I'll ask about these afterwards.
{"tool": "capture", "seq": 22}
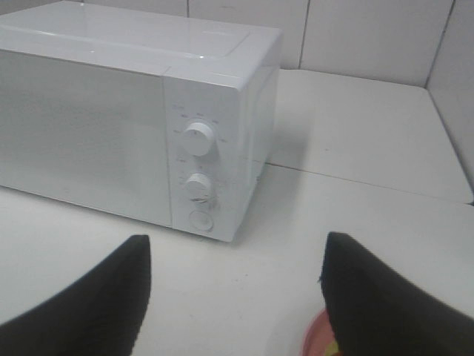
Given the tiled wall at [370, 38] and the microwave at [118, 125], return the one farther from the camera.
Probably the tiled wall.

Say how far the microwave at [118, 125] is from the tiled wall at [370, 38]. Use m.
Roughly 0.851m.

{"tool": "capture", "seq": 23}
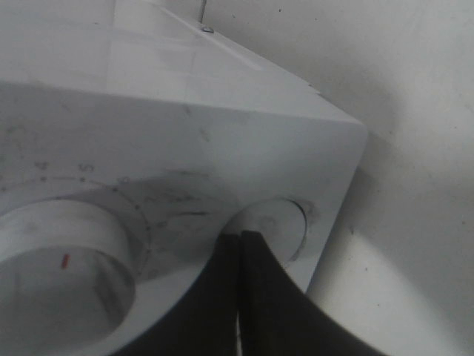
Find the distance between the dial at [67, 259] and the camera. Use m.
Roughly 0.082m.

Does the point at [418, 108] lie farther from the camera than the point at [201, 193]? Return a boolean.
true

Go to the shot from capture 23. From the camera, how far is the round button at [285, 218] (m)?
The camera is 0.125m from the round button at [285, 218].

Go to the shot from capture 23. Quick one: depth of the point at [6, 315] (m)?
Somewhere near 0.083m.

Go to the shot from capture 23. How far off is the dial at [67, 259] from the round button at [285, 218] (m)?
Just about 0.069m.

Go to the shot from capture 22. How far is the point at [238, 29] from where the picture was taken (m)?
Depth: 0.613m.

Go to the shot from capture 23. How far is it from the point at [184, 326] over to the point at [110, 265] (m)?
I get 0.028m.

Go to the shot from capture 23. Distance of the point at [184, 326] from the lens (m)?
The depth is 0.068m.

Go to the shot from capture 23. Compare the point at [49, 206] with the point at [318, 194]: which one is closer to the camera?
The point at [49, 206] is nearer.

